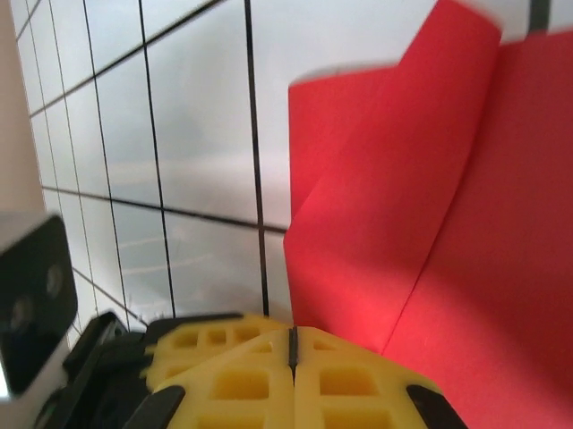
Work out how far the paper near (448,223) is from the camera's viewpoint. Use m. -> ~0.10 m
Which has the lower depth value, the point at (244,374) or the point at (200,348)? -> The point at (244,374)
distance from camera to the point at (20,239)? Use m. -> ~0.10 m
